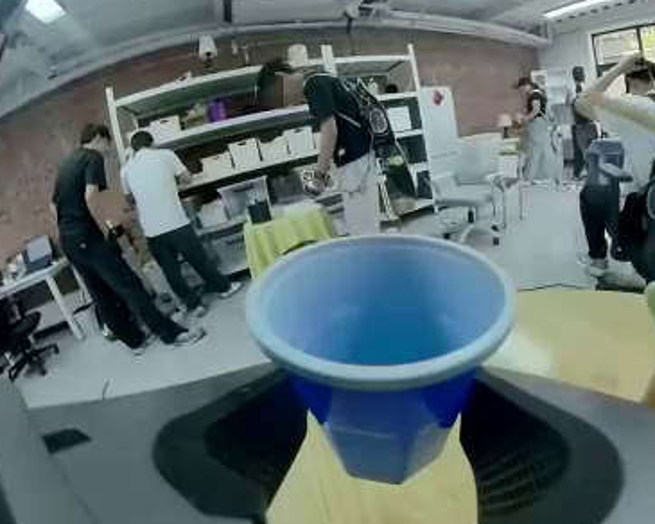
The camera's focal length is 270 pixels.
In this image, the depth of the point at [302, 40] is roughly 2.75 m.
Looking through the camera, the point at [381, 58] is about 2.45 m away.
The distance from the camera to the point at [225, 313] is 2.27 m.
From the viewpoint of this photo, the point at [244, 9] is 2.14 m away.
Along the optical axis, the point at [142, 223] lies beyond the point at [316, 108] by 0.55 m.
